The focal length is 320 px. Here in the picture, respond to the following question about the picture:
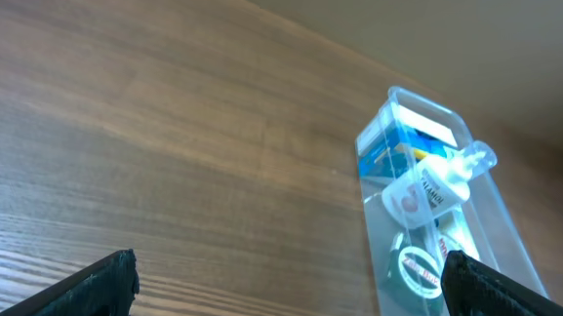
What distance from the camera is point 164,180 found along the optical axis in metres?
0.307

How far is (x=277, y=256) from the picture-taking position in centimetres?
31.0

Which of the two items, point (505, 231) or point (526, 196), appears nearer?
point (505, 231)

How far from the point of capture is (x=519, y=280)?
30.4 cm

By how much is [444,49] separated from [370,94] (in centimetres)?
21.5

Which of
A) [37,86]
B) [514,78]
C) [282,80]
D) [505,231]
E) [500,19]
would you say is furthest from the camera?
[514,78]

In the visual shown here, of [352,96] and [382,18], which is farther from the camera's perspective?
[382,18]

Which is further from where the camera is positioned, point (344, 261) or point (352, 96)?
point (352, 96)

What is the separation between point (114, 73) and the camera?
356mm

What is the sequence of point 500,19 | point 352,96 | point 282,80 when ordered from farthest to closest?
point 500,19 → point 352,96 → point 282,80

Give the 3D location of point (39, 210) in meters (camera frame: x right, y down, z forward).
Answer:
(-0.187, 0.040, 0.249)

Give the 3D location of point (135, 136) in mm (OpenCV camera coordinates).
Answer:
(-146, -22, 321)

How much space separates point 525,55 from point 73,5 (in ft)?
2.613

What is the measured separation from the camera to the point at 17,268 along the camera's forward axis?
0.224m

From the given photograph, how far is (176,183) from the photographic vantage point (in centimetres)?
31.0

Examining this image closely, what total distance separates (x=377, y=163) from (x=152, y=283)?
0.914 ft

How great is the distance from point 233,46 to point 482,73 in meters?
0.546

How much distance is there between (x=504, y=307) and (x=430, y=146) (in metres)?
0.348

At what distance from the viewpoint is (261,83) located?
1.493 ft

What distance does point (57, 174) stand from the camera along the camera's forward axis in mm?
270

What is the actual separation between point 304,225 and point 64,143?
24.3cm

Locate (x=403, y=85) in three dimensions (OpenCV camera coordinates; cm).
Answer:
(25.4, -15.1, 64.7)

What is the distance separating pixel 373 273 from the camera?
1.135ft
